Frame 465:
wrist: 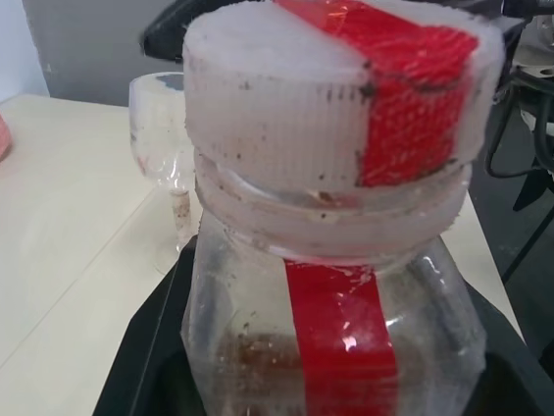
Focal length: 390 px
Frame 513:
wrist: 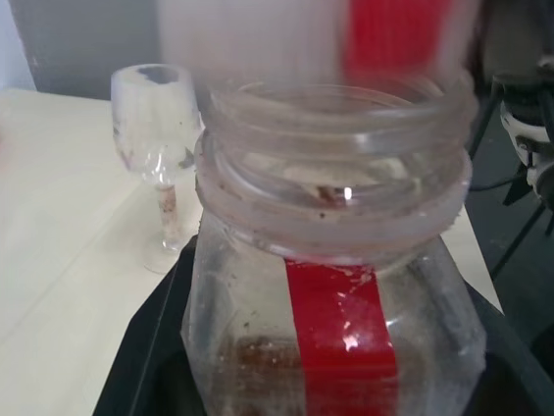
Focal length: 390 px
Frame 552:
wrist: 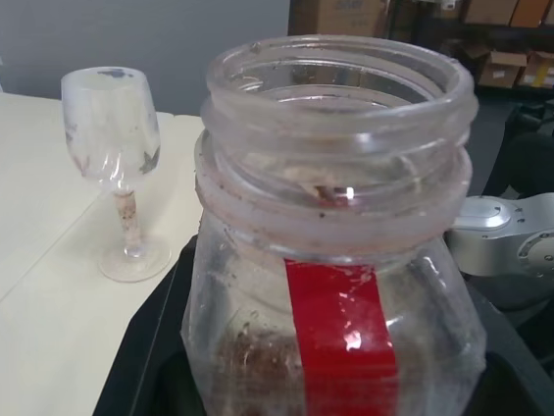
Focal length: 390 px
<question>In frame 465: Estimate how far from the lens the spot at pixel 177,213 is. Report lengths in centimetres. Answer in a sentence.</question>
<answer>The z-distance from the camera to the spot at pixel 177,213 is 34.0 centimetres.</answer>
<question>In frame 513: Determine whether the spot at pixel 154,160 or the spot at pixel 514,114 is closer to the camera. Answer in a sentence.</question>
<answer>Of the spot at pixel 154,160 and the spot at pixel 514,114, the one in front from the camera's view is the spot at pixel 514,114.</answer>
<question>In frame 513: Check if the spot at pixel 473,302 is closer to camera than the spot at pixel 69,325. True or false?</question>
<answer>True.</answer>
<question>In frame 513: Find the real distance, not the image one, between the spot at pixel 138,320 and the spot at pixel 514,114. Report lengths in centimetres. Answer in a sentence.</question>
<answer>The distance of the spot at pixel 138,320 from the spot at pixel 514,114 is about 26.2 centimetres.</answer>
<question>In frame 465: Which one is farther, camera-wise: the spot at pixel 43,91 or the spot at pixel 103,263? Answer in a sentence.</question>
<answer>From the camera's viewpoint, the farther of the spot at pixel 43,91 and the spot at pixel 103,263 is the spot at pixel 43,91.</answer>
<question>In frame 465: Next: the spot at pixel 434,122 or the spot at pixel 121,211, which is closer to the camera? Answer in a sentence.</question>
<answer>Of the spot at pixel 434,122 and the spot at pixel 121,211, the one in front from the camera's view is the spot at pixel 434,122.</answer>
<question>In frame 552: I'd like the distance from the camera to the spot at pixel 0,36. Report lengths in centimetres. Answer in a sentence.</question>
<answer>Along the camera's viewing axis, the spot at pixel 0,36 is 73.5 centimetres out.</answer>
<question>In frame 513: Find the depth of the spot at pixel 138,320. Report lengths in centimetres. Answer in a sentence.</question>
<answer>The spot at pixel 138,320 lies at roughly 6.9 centimetres from the camera.</answer>
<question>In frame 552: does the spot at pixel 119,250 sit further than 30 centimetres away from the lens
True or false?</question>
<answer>True.</answer>
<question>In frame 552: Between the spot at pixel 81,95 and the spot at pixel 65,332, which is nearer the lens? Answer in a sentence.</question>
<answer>Looking at the spot at pixel 65,332 and the spot at pixel 81,95, what sits nearer the lens is the spot at pixel 81,95.</answer>
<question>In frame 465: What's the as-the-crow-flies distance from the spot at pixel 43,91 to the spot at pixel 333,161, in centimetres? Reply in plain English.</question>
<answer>Straight-line distance, the spot at pixel 43,91 to the spot at pixel 333,161: 95.8 centimetres.</answer>
